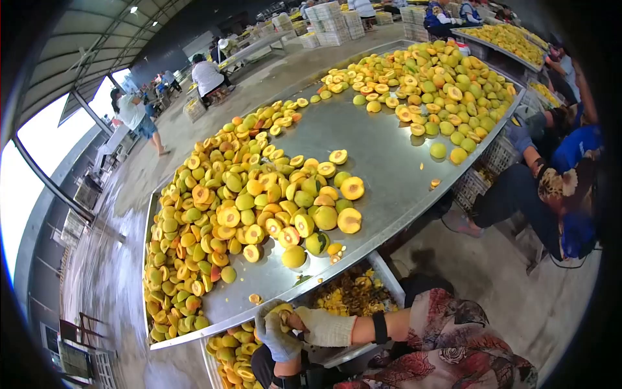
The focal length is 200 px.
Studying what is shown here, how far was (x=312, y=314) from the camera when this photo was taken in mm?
324

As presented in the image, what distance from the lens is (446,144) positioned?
537 millimetres

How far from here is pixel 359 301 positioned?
685mm

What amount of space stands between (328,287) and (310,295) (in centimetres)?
8.8

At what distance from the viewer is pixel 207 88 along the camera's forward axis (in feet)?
8.58

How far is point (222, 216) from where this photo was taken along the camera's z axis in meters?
0.62

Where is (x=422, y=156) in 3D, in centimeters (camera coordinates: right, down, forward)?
(38.2, -12.8, 55.6)

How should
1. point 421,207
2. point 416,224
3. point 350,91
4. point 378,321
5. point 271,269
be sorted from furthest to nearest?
point 350,91
point 416,224
point 271,269
point 421,207
point 378,321

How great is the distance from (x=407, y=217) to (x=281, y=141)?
0.64 m

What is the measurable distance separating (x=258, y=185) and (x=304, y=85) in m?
0.84

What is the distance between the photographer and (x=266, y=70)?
9.865ft

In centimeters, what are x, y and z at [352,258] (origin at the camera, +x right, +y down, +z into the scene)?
(11.0, 14.1, 42.8)

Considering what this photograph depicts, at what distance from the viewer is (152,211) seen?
1.04 meters

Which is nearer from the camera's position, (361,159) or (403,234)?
(361,159)

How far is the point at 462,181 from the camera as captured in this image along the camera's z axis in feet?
2.27

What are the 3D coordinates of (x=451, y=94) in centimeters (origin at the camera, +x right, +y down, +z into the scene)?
(60.5, -41.9, 57.0)

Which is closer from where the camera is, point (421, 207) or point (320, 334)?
point (320, 334)

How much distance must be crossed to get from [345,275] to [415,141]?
59.9cm

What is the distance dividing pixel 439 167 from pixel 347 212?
0.33 metres

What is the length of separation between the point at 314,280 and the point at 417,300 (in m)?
0.24

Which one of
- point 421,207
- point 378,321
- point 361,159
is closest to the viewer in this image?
point 378,321

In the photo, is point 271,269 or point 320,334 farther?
point 271,269

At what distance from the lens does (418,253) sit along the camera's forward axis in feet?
2.41
